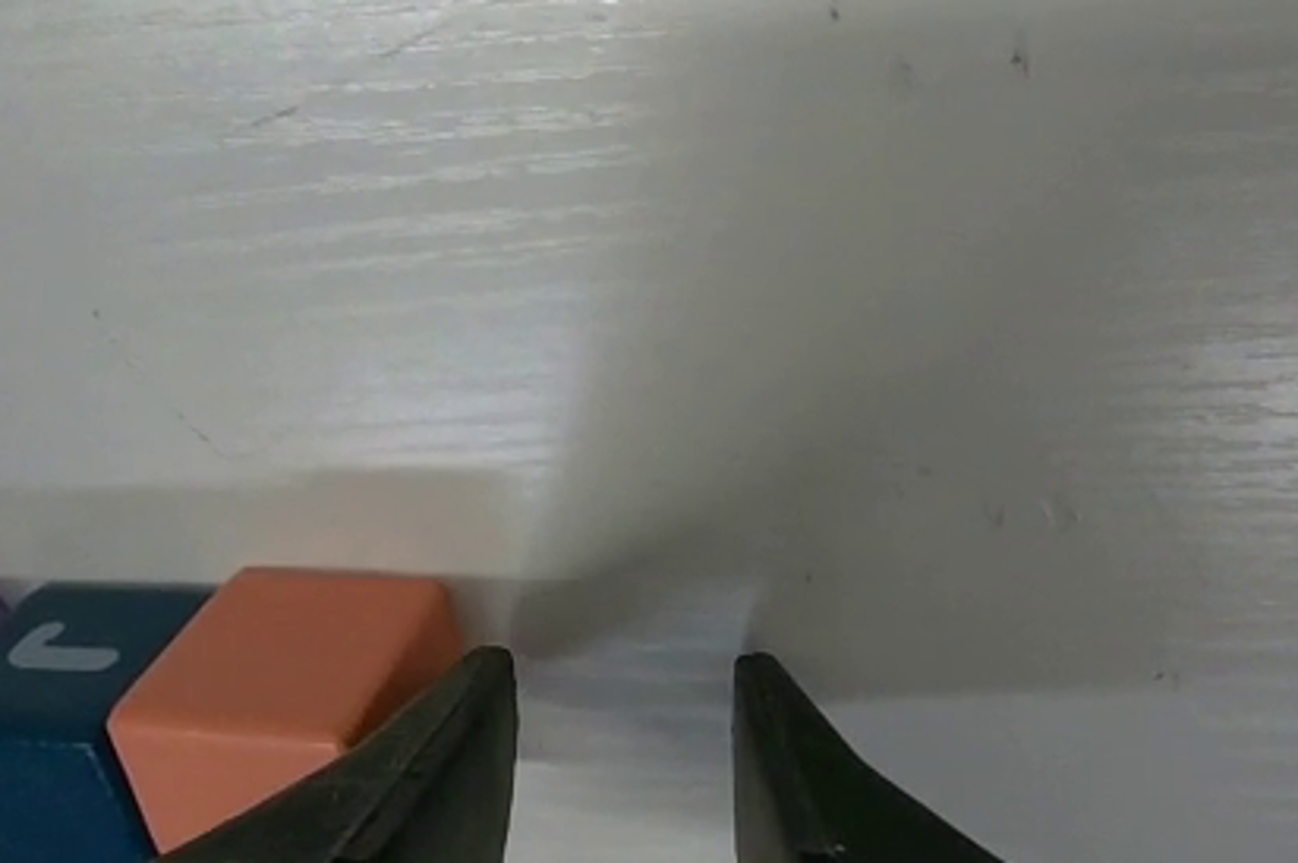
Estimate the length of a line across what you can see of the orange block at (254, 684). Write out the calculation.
Physical size ≈ 4.0 cm
Edge pixels: (123, 761), (433, 581)
Size in the image = √((433 - 123)² + (761 - 581)²) = 358 px
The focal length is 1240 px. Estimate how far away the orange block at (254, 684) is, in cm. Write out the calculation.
Distance from the camera = focal length · physical size / size in the image = 1240 · 4.0 / 358 = 13.9 cm
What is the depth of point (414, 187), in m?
0.125
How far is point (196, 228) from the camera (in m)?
0.132
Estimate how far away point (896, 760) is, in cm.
15.2
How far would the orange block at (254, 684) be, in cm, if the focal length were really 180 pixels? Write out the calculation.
Distance from the camera = focal length · physical size / size in the image = 180 · 4.0 / 358 = 2.0 cm
